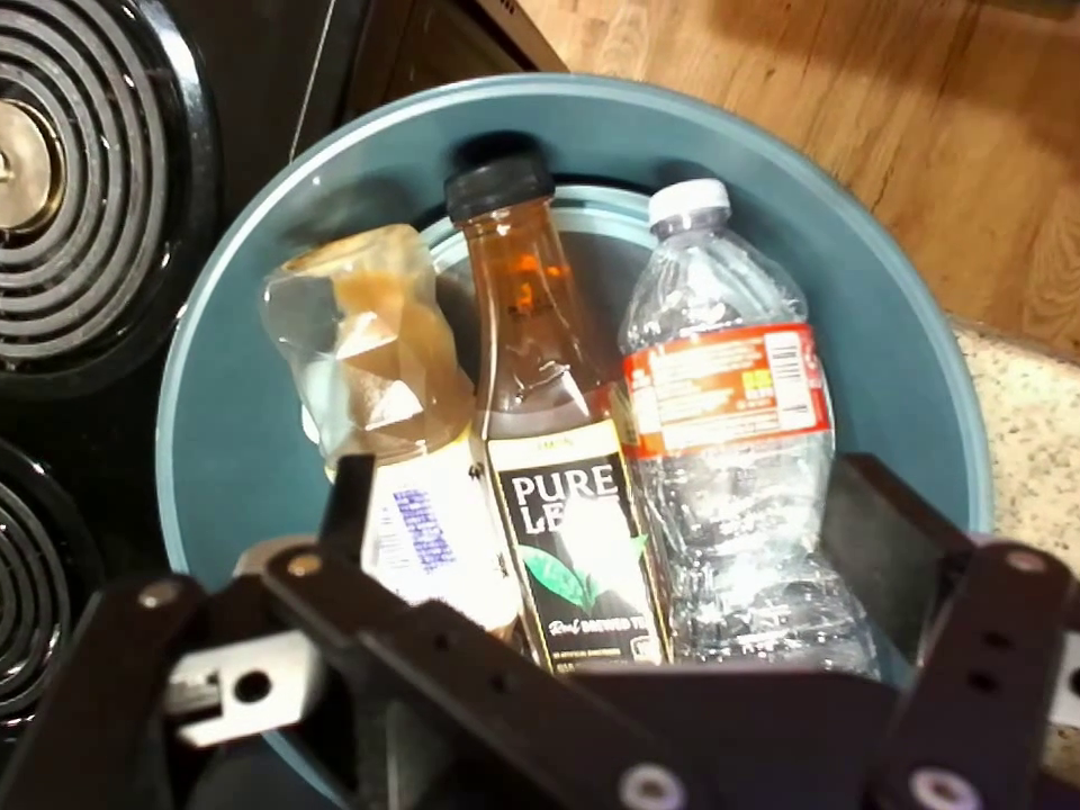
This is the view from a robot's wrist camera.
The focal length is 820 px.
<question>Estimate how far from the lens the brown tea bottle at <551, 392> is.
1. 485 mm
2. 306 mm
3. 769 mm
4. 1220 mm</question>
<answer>2</answer>
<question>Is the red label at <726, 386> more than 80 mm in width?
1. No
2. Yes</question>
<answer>1</answer>
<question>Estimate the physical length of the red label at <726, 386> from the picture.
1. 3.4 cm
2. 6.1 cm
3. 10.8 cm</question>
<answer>2</answer>
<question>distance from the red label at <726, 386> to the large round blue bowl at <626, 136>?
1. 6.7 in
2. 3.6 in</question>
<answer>2</answer>
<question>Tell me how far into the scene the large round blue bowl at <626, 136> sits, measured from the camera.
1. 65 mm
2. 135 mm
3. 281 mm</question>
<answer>3</answer>
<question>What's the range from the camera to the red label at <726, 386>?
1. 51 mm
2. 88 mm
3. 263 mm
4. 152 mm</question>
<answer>3</answer>
